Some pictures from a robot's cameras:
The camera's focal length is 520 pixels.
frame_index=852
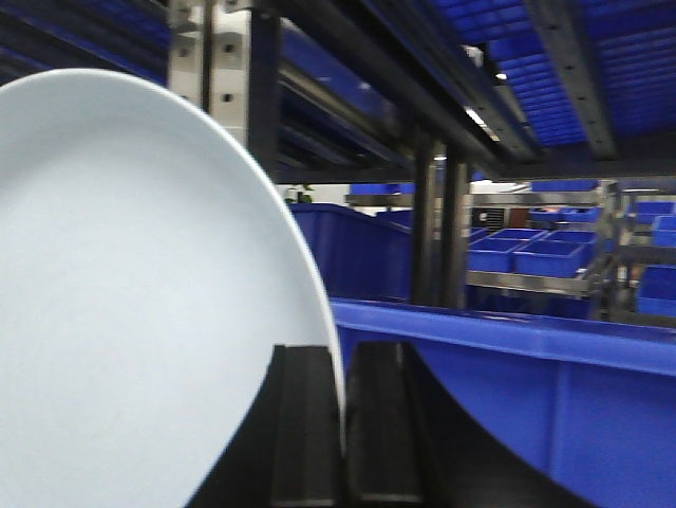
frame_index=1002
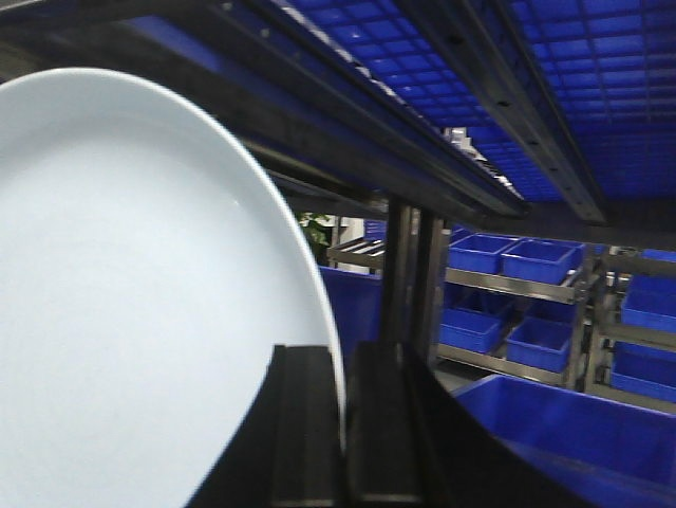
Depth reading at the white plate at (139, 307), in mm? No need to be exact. Estimated at 153 mm.
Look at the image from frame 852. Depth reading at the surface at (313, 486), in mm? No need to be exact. Roughly 72 mm from the viewpoint.
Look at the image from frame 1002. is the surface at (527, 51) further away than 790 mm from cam No
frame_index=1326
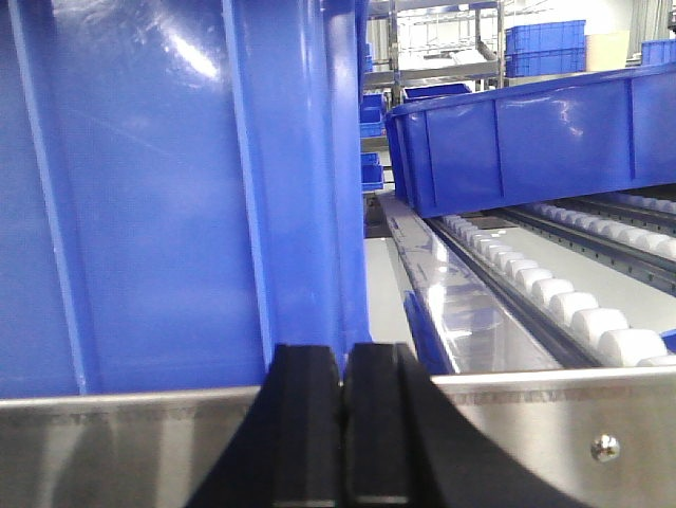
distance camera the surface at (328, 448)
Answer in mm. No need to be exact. 79 mm.
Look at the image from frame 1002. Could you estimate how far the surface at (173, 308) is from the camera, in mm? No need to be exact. Roughly 150 mm.
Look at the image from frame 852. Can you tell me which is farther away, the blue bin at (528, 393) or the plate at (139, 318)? That's the blue bin.
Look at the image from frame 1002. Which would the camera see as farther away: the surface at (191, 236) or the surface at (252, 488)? the surface at (191, 236)
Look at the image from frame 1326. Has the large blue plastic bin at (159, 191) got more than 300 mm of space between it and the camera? No
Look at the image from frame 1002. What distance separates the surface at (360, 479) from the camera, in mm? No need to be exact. 78 mm or so.
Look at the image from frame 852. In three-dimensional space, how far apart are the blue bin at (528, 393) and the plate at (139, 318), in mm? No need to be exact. Looks like 219 mm.
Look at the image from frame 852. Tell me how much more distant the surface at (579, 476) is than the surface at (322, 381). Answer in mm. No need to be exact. by 175 mm
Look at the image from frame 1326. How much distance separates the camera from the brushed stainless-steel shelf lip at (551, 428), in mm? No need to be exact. I'd say 167 mm.
